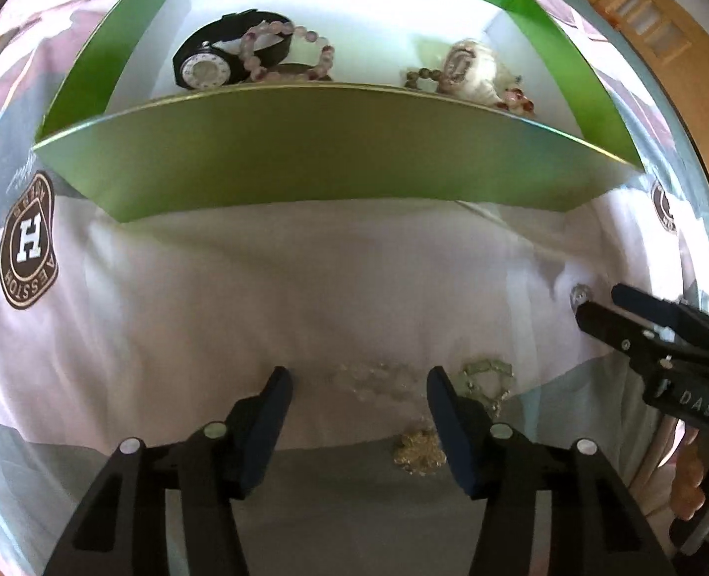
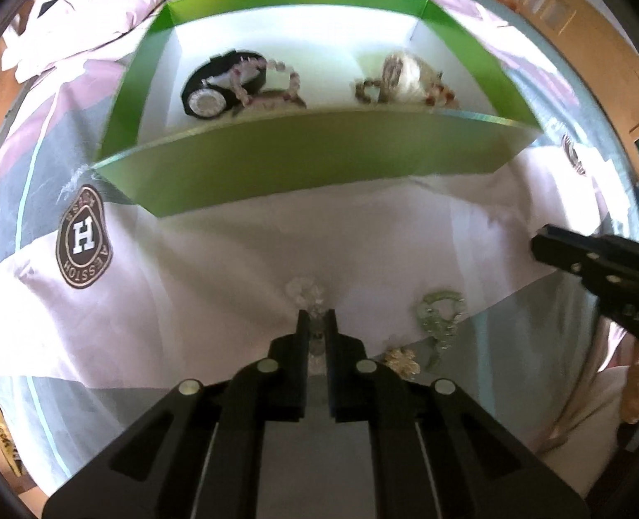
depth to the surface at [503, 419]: 13.9 centimetres
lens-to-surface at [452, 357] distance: 14.6 centimetres
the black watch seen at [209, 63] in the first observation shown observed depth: 11.2 centimetres
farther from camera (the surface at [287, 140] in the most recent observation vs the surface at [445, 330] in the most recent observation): The surface at [445, 330] in the most recent observation
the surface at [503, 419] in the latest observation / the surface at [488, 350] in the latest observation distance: 7.5 centimetres
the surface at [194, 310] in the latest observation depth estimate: 13.5 centimetres
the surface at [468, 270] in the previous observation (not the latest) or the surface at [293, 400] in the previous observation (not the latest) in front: The surface at [293, 400] in the previous observation (not the latest)
